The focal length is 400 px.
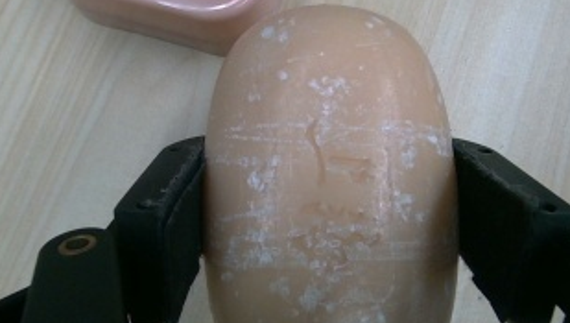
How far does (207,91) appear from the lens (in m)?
0.16

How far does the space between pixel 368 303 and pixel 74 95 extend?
0.466ft

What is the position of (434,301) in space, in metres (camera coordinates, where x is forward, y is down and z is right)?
(0.078, 0.027, 0.029)

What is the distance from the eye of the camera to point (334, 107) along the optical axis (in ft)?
0.25

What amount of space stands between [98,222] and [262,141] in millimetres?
109

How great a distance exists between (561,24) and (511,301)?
0.461 feet

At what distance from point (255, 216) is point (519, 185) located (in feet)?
0.16

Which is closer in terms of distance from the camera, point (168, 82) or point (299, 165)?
point (299, 165)

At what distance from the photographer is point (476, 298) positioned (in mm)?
155

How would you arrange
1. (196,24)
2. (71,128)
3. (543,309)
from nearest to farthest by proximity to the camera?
1. (543,309)
2. (196,24)
3. (71,128)

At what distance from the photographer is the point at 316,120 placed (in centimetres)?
7.5

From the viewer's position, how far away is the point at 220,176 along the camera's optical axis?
0.08 meters

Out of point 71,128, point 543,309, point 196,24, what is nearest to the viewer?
point 543,309

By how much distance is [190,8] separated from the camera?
12.8 centimetres

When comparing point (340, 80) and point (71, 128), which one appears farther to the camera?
point (71, 128)

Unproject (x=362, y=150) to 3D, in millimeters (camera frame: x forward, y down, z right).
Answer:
(74, -2, 14)

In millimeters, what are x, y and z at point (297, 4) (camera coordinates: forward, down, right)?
(161, -64, 5)

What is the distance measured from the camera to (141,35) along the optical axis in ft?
0.53

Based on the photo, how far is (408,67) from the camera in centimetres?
8.2

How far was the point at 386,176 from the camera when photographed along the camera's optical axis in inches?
2.92

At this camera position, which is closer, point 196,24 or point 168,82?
point 196,24

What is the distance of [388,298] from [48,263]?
56 millimetres

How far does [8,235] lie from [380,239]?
0.495 ft
